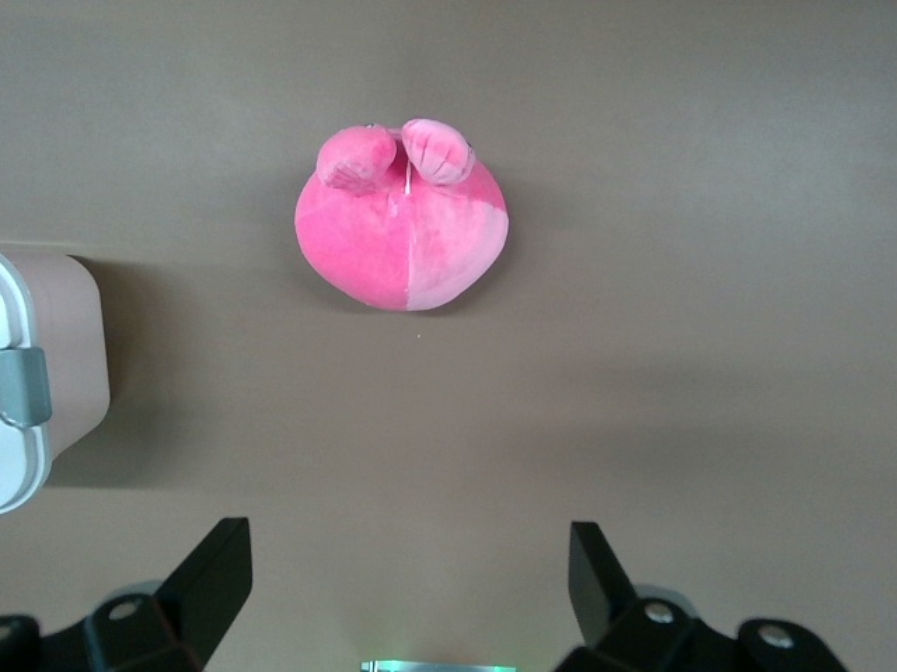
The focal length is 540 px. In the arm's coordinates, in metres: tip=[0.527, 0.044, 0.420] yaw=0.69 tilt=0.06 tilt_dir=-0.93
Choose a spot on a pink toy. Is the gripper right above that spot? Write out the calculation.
Pink toy: pixel (400, 210)
Going straight down, the gripper lands at: (439, 324)
Gap right in the image ≈ -0.026 m
Gap up in the image ≈ 0.111 m
Image right, in the arm's axes = (cos(yaw), sin(yaw)) = (cos(0.69), sin(0.69)) = (0.771, 0.637)
Image up, in the arm's axes = (-sin(yaw), cos(yaw)) = (-0.637, 0.771)
Move = gap right * image right + gap up * image up = -0.026 * (0.771, 0.637) + 0.111 * (-0.637, 0.771) = (-0.091, 0.069) m
Target = tip + move = (0.527, 0.044) + (-0.091, 0.069) = (0.436, 0.113) m
Distance to move = sqrt((-0.091)^2 + 0.069^2) = 0.114 m
Lined up (within 0.02 m)? 0.114 >= 0.02, so no
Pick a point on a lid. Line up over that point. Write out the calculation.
Lid: pixel (25, 412)
Going straight down, the gripper lands at: (439, 324)
Gap right in the image ≈ -0.332 m
Gap up in the image ≈ -0.044 m
Image right, in the arm's axes = (cos(yaw), sin(yaw)) = (cos(0.69), sin(0.69)) = (0.771, 0.637)
Image up, in the arm's axes = (-sin(yaw), cos(yaw)) = (-0.637, 0.771)
Move = gap right * image right + gap up * image up = -0.332 * (0.771, 0.637) + (-0.044) * (-0.637, 0.771) = (-0.228, -0.245) m
Target = tip + move = (0.527, 0.044) + (-0.228, -0.245) = (0.299, -0.201) m
Distance to move = sqrt((-0.228)^2 + (-0.245)^2) = 0.335 m
Already lined up (within 0.02 m)? 0.335 >= 0.02, so no
